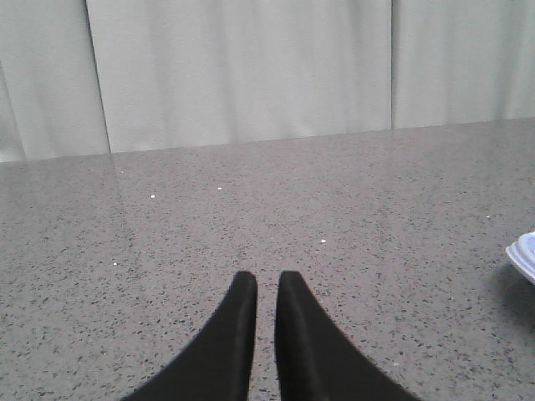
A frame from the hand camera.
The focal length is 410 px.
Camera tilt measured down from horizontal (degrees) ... 24 degrees
